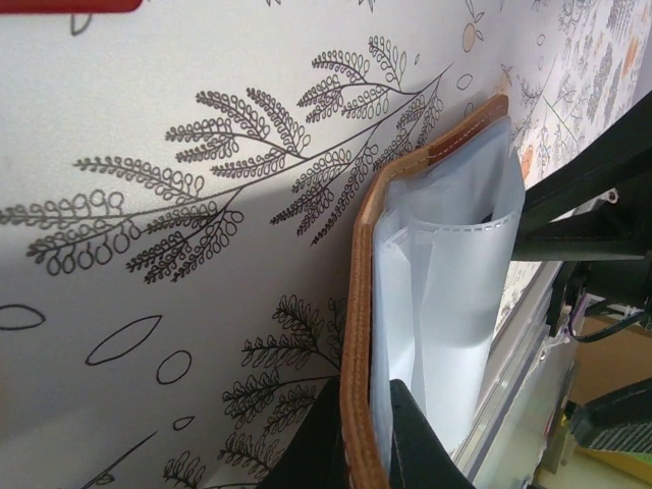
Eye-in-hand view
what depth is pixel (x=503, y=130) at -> The depth is 13.6 centimeters.
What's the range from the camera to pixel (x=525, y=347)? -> 35.2 centimeters.
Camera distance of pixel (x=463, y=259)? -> 9.7 centimeters, roughly.
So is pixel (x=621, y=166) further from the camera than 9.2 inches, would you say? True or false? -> false
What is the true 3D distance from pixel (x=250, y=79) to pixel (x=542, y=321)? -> It's about 39.0 centimeters.
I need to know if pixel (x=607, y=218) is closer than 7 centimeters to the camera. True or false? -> false
